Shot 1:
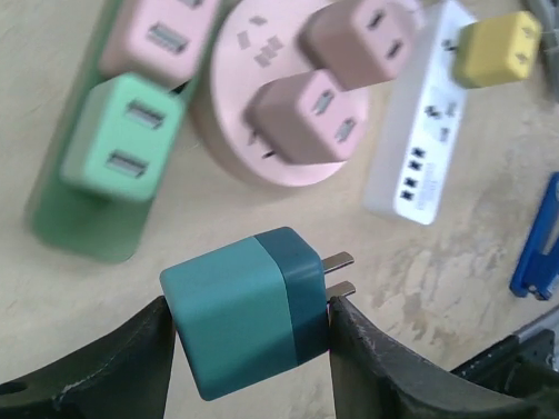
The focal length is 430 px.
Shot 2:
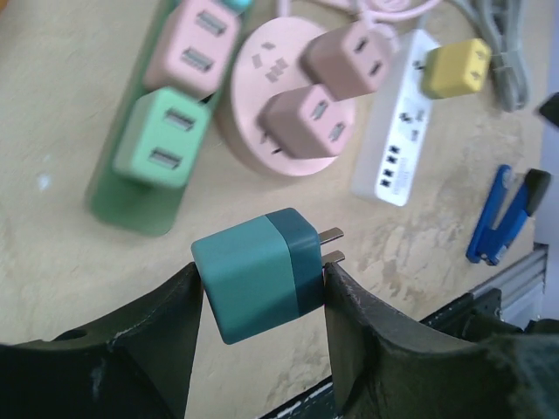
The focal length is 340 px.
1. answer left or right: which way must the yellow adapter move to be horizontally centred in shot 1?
left
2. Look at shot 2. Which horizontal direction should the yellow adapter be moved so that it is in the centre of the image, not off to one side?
left
